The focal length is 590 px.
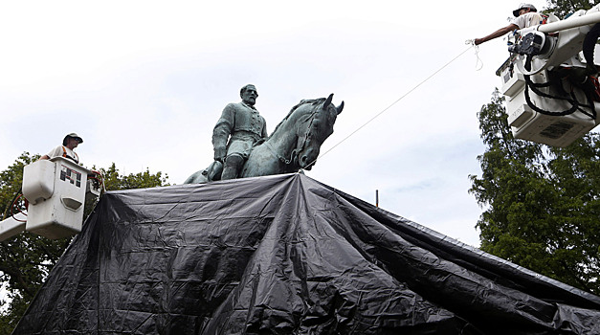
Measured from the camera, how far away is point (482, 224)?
1730 centimetres

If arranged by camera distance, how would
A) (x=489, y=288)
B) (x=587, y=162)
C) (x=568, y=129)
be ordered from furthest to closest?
(x=587, y=162), (x=568, y=129), (x=489, y=288)

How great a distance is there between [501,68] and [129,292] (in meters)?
3.73

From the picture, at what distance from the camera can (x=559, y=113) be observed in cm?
489

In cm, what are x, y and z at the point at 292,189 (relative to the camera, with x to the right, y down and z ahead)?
(-6, 16, 445)

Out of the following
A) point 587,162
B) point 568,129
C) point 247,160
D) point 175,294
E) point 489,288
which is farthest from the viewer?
point 587,162

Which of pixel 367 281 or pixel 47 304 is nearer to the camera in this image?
pixel 367 281

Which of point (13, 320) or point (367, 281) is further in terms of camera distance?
point (13, 320)

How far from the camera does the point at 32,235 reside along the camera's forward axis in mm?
16375

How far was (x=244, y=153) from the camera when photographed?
22.4ft

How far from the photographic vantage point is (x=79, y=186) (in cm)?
517

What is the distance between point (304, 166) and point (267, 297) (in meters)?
2.96

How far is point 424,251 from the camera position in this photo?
3.72 m

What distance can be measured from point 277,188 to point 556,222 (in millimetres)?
11634

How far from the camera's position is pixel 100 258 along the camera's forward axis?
187 inches

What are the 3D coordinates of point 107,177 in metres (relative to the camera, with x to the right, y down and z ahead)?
(-5.92, 0.31, 18.14)

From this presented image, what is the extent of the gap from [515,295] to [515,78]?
231 centimetres

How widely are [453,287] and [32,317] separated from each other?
3.29m

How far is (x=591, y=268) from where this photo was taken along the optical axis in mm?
13750

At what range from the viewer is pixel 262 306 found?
11.9ft

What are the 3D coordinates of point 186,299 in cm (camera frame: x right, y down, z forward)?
(-79, 91, 409)

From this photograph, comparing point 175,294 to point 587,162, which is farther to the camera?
point 587,162

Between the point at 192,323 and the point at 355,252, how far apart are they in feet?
4.00
